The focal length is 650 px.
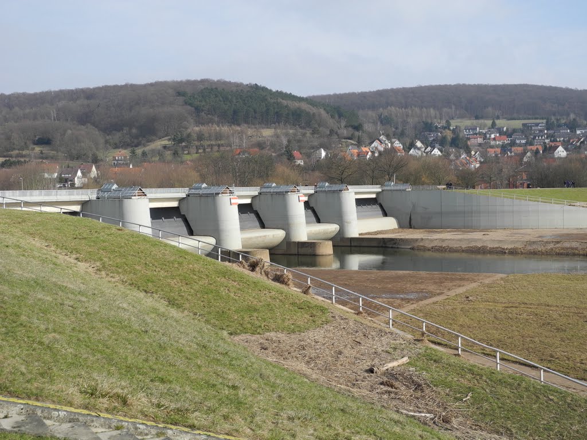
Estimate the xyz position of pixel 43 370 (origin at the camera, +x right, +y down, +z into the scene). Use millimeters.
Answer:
(-3287, 1989, 8586)

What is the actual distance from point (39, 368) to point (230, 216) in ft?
122

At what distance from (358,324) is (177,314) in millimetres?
5167

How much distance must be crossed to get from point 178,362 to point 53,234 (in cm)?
1252

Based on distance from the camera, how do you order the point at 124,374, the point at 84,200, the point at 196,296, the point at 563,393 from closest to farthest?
the point at 124,374 → the point at 563,393 → the point at 196,296 → the point at 84,200

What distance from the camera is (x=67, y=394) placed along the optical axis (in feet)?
26.3

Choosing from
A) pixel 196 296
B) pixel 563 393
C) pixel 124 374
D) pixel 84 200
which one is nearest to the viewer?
pixel 124 374

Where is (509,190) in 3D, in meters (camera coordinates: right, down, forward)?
(24.72, -3.37, 74.50)

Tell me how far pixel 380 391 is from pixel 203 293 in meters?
7.35

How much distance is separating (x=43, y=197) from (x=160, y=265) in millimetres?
19641

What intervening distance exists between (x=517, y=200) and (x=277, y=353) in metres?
51.6

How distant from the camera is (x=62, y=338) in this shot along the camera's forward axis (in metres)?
10.3

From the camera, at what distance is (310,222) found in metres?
60.8

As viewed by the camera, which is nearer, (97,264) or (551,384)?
(551,384)

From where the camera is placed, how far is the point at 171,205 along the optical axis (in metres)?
46.9

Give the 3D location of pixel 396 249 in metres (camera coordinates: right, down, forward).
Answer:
(8.77, 2.50, 55.28)

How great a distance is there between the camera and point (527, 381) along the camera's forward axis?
46.9ft

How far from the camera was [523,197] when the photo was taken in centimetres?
6706

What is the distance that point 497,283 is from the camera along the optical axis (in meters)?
33.2

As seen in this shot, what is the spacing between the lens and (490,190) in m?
73.1

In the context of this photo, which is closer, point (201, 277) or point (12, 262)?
point (12, 262)

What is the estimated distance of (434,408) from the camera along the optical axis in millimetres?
11953

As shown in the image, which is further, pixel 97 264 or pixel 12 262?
pixel 97 264
